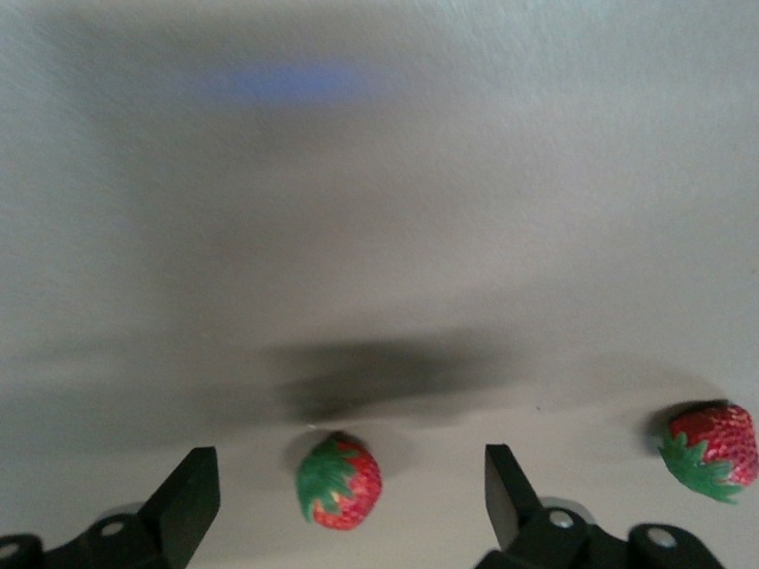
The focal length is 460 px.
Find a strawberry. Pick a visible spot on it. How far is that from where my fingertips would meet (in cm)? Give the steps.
Where the fingertips would meet: at (352, 453), depth ≈ 16.4 cm
Strawberry: at (338, 477), depth ≈ 16.5 cm
Ahead = object depth − fingertip depth = 16.5 − 16.4 = 0.1 cm
Right of the fingertips ≈ -0.5 cm
Down from the fingertips ≈ 0.9 cm
Straight-line distance = √(ahead² + right² + down²) = √(0.1² + (-0.5)² + 0.9²) = 1.0 cm
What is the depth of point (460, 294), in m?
0.150
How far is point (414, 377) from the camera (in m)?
0.167
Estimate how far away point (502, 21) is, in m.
0.112
